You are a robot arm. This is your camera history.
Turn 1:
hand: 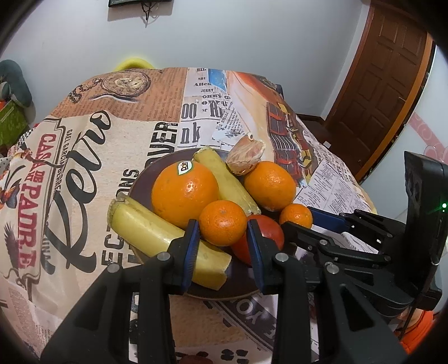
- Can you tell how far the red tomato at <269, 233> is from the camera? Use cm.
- It's 14.0 cm away.
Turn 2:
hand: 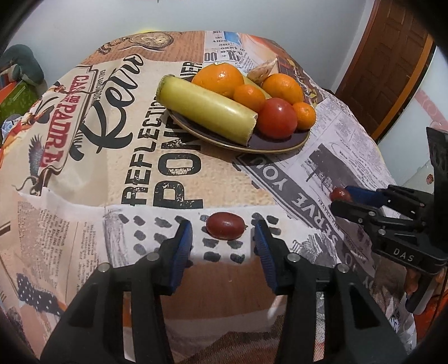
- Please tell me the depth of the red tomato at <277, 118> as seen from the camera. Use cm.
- It's 16.7 cm away.
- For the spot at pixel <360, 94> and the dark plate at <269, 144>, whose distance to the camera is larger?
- That would be the spot at pixel <360, 94>.
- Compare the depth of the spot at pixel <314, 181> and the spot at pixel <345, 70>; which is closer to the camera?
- the spot at pixel <314, 181>
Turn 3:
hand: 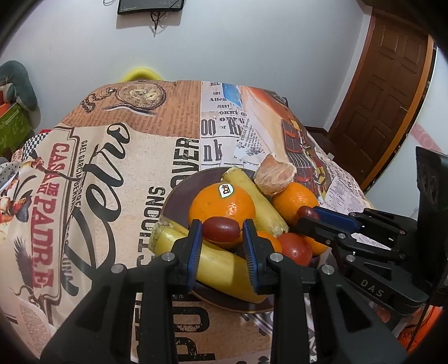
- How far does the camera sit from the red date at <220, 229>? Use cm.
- I'd estimate 10.8 cm.
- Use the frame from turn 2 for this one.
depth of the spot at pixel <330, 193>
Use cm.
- 16.8 cm or so.
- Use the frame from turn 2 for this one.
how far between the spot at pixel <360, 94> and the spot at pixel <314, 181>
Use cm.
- Close to 210.1 cm.
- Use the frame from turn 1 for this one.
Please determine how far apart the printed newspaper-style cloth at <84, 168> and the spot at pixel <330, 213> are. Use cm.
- My estimate is 31.4 cm.
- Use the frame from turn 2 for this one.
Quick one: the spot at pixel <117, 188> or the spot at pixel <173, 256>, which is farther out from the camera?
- The spot at pixel <117, 188> lies farther out.
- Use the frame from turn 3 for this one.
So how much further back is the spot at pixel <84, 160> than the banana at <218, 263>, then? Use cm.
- The spot at pixel <84, 160> is 8.6 cm farther back.
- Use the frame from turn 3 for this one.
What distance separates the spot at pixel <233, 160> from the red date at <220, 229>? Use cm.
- About 19.1 cm apart.
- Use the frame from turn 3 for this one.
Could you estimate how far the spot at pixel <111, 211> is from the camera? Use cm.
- 17.5 cm, roughly.
